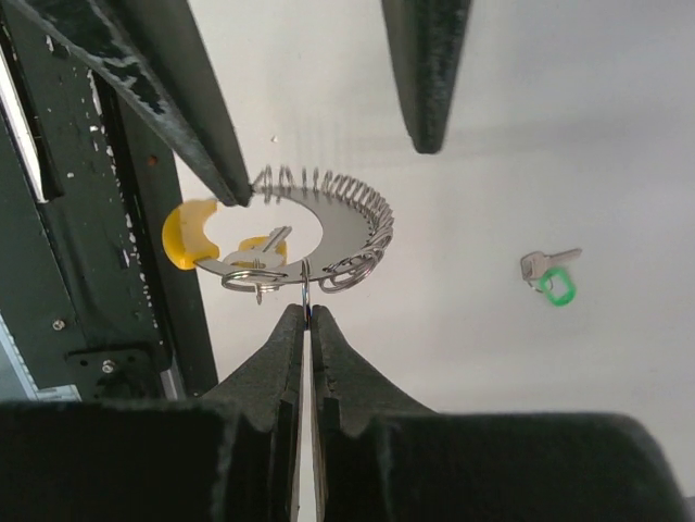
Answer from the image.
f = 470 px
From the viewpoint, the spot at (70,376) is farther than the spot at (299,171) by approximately 0.05 meters.
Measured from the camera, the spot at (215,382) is 0.43 meters away.
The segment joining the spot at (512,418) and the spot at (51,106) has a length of 0.34 meters.
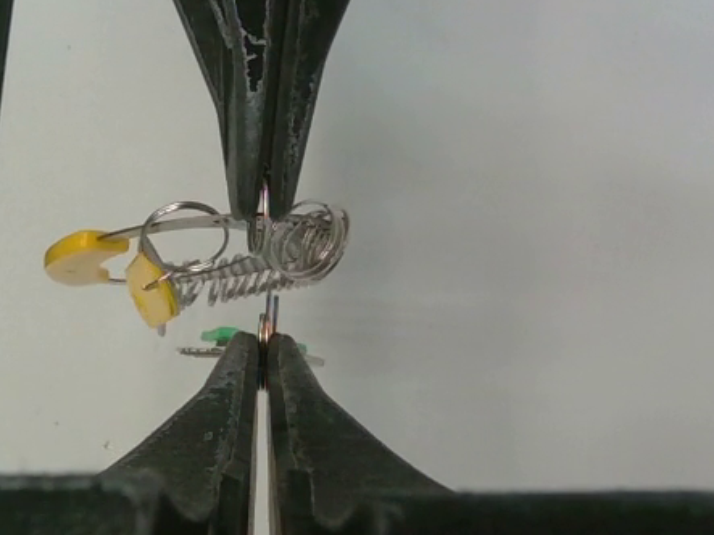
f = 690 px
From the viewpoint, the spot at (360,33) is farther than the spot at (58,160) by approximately 0.10 meters.
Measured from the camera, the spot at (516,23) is 0.50 meters away.
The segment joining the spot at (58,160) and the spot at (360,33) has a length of 0.21 meters.
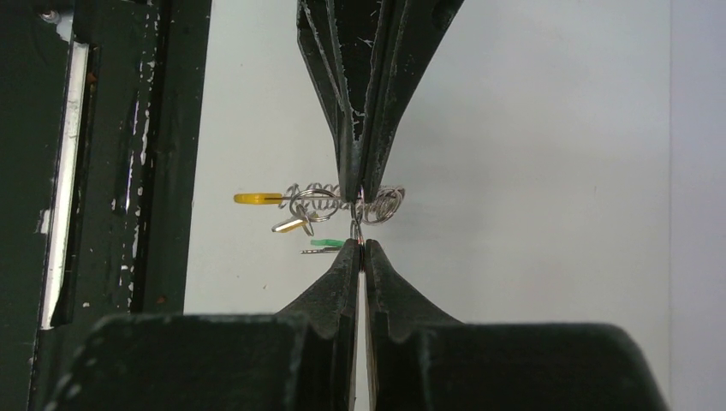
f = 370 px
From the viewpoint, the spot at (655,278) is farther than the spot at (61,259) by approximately 0.28 meters.
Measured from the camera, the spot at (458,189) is 0.44 meters away.
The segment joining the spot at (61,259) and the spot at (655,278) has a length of 0.75 meters.
